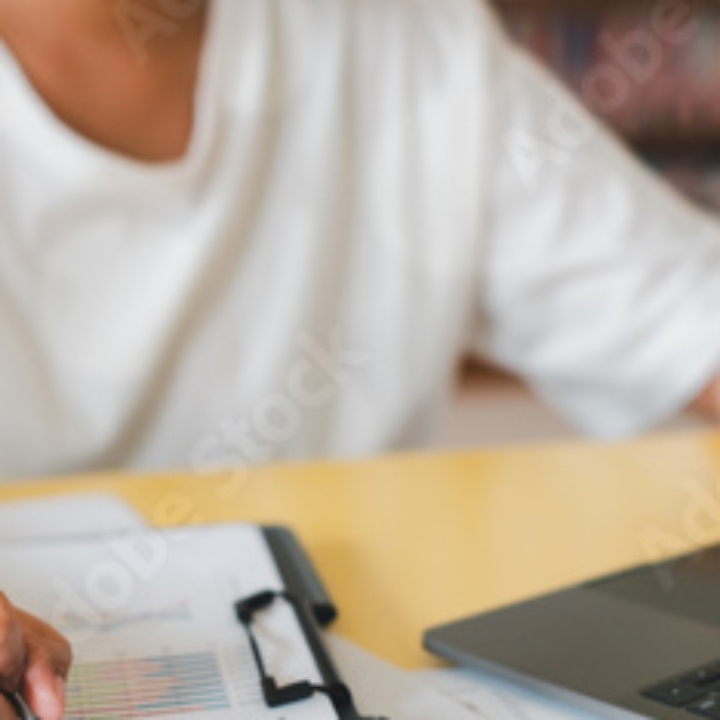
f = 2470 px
From where the picture was taken, the short sleeve located at (601, 263) is about 1.202 m away.
The distance of the short sleeve located at (601, 263) from the clipboard clip located at (315, 647) is about 0.475 m.
The camera sees the clipboard clip located at (315, 647) at a depth of 0.784 m.
Along the camera's viewing axis, the surface at (700, 610) is 0.813 m out.
Seen from the camera, the surface at (333, 398) lies further off than the surface at (383, 650) by about 0.427 m.
The estimated depth of the surface at (20, 318) from the camera is 1.151 m.
